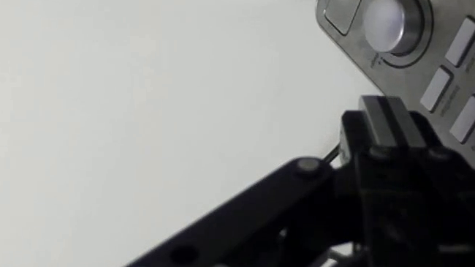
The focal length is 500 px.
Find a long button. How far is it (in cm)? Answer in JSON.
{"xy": [464, 123], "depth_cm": 22.7}
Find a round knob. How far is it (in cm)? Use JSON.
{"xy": [393, 19], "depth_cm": 24.7}
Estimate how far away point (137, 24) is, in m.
0.29
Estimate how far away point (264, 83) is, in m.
0.37
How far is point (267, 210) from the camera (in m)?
0.10
